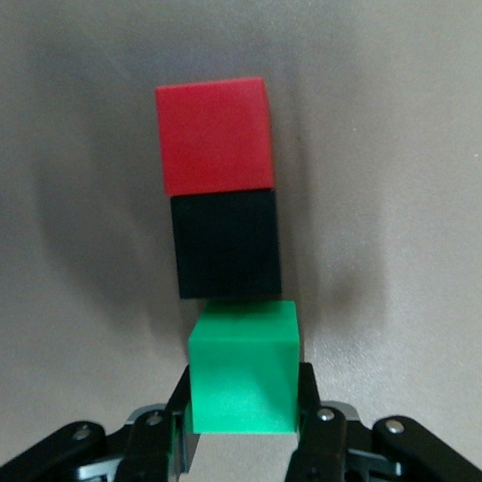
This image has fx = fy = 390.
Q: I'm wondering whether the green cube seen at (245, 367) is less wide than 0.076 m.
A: Yes.
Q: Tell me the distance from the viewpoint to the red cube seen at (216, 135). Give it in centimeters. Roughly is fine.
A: The red cube seen at (216, 135) sits about 12 cm away.
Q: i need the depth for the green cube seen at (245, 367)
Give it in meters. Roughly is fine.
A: Around 0.12 m.
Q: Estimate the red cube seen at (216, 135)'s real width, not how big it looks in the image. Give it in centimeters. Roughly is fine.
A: It measures about 4 cm.
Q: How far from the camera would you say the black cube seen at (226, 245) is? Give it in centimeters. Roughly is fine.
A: I'd estimate 13 cm.
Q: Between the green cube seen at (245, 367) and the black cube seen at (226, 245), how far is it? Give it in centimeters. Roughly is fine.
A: About 4 cm.
